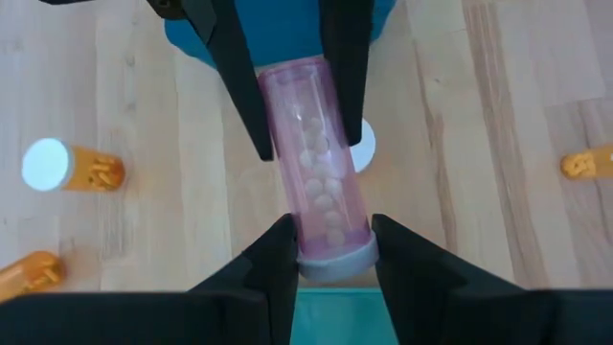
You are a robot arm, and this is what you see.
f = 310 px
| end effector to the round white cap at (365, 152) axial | 4.1 in |
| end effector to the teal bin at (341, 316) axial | 4.2 in |
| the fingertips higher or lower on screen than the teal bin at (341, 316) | higher |
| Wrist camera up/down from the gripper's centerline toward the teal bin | down |
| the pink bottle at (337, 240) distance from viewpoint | 3.6 in |
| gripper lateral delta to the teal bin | 0.7 in to the right |
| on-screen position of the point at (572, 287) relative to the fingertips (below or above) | below |
